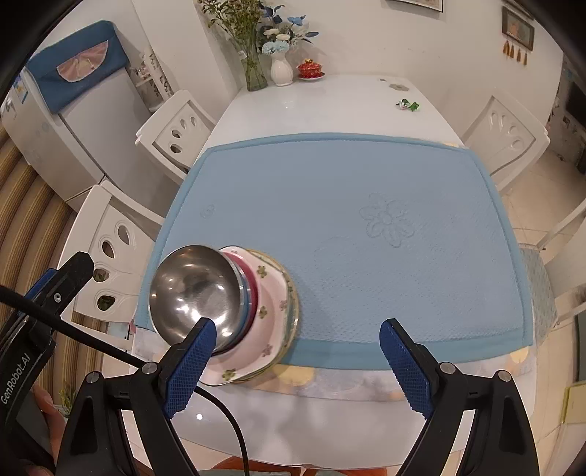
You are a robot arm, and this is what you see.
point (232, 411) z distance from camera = 0.27 m
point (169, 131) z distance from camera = 0.55 m
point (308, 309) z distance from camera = 0.31 m
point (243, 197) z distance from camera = 0.43 m
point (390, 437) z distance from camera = 0.22 m
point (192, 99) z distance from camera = 0.63 m
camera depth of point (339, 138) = 0.47 m
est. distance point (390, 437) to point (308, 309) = 0.23 m
